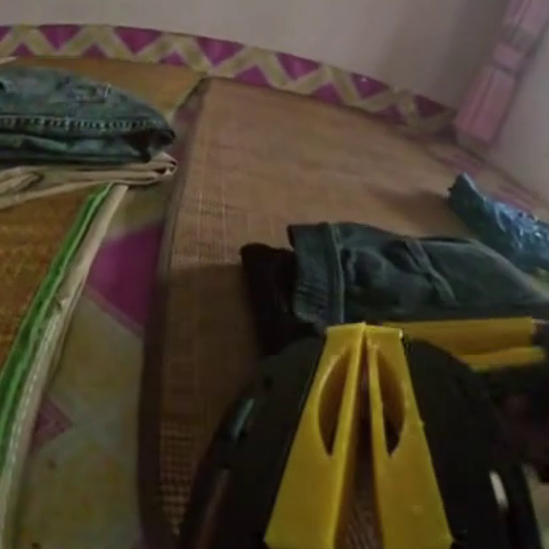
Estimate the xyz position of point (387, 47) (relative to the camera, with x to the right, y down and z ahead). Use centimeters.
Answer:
(60.4, -140.6, 202.9)

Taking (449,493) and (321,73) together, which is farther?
(321,73)

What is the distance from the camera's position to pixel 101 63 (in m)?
1.796

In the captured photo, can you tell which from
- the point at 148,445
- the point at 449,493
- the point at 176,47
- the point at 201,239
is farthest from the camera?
the point at 176,47

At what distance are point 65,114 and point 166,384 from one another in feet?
1.371

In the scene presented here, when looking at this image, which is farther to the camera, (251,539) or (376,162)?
(376,162)

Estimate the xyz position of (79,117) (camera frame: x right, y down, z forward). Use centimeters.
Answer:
(-29.0, -22.6, 50.0)

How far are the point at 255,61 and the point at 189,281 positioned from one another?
6.688 feet

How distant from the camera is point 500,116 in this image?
194.5cm

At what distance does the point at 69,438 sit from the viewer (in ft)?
0.862

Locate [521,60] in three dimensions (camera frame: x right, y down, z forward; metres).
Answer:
(1.353, -1.334, 1.724)

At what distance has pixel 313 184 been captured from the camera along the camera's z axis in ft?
2.666

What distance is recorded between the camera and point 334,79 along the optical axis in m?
2.136

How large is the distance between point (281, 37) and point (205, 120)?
1292mm

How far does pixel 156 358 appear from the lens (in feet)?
1.095

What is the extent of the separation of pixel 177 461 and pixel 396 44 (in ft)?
8.130

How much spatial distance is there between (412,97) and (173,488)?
256.8 cm

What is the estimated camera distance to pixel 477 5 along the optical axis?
6.062 ft

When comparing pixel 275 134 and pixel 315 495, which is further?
pixel 275 134

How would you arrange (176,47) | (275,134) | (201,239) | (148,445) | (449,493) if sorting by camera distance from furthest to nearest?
(176,47) > (275,134) > (201,239) > (148,445) > (449,493)

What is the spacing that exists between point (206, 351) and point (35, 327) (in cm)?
16.2

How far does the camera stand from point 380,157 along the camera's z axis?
1.231 meters

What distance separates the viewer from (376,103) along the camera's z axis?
2247 millimetres
